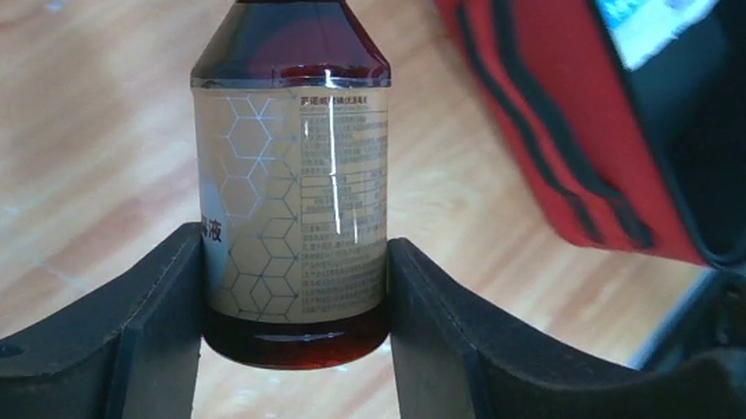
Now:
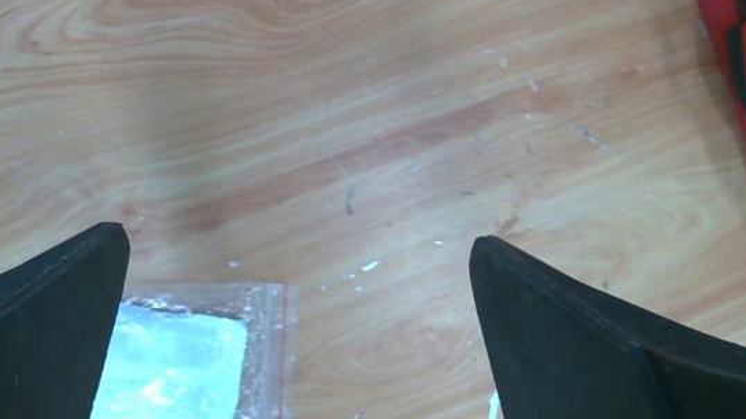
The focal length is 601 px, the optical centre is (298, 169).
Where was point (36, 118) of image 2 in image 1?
out of view
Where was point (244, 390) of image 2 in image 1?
out of view
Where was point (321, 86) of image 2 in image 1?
[0, 177]
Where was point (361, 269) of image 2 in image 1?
hidden
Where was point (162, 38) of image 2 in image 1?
out of view
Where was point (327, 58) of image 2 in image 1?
[0, 138]
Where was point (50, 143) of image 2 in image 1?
out of view
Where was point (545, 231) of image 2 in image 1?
hidden
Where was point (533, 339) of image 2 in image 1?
on the gripper
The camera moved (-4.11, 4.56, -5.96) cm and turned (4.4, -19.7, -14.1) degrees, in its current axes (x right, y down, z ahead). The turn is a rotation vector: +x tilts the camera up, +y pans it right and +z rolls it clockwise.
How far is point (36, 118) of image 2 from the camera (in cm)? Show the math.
Match in image 1: out of view, so can't triangulate
Depth ≈ 28.9 cm
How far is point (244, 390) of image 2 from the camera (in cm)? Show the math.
Match in image 1: out of view, so can't triangulate
Depth ≈ 30.1 cm
